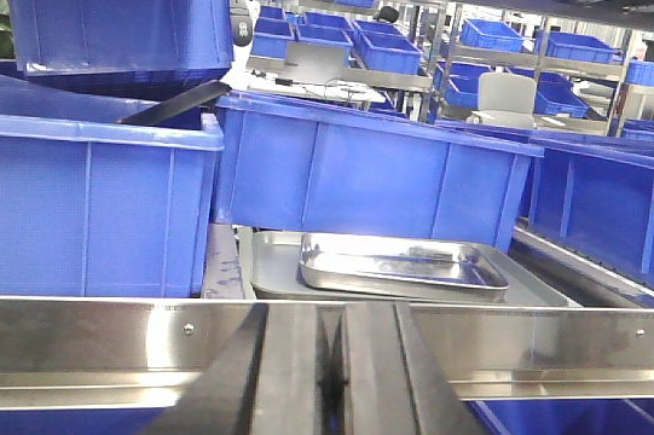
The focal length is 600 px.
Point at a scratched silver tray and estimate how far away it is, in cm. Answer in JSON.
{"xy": [446, 261], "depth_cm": 80.0}
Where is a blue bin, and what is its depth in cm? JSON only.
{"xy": [306, 167], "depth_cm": 82.2}
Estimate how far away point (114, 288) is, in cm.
54.9
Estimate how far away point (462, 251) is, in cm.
81.2
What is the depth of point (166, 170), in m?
0.537
